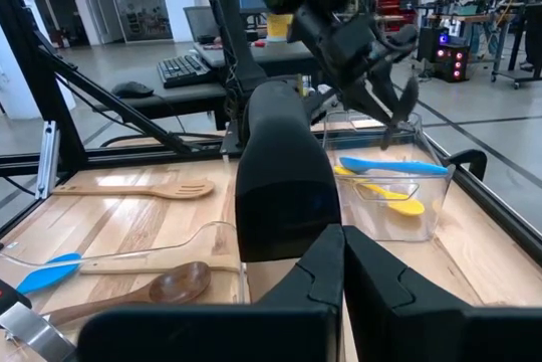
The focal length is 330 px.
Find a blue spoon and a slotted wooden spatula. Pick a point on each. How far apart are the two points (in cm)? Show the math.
Blue spoon: pixel (358, 165), depth ≈ 55.5 cm
Slotted wooden spatula: pixel (192, 189), depth ≈ 57.9 cm
Difference across the image ≈ 29.5 cm
Depth difference = 57.9 - 55.5 = 2.4 cm
Total distance = √(difference across the image² + depth difference²) = √(29.5² + 2.4²) = 29.6 cm
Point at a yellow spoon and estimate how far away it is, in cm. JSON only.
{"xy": [408, 207], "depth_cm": 42.6}
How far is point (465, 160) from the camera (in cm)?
59.4
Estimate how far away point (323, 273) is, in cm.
7.0
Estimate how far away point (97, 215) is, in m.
0.522
